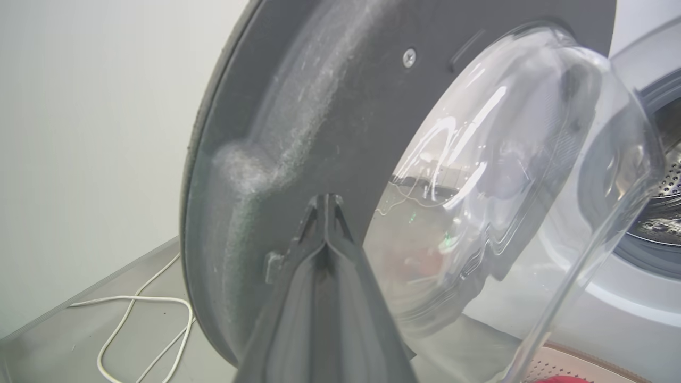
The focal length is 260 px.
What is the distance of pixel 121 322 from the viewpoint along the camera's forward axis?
2.118 ft

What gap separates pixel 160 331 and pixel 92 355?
149 millimetres

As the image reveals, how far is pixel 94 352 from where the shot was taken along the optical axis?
576 millimetres

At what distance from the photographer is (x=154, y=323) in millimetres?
644

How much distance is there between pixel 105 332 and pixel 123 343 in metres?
0.075

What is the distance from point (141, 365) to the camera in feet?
1.828

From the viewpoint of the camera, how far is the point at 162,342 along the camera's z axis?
0.607 meters

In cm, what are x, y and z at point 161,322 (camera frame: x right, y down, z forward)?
(-44.8, 35.0, 64.6)

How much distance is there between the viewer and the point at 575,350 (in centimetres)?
47.0

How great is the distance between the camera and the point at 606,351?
0.456 m

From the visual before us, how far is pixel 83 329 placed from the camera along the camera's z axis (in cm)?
62.7

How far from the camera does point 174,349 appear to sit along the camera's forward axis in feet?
1.948

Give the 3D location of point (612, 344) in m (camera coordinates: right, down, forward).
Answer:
(0.513, 0.297, 0.445)

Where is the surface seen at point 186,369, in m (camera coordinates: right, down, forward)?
(-0.333, 0.407, 0.557)
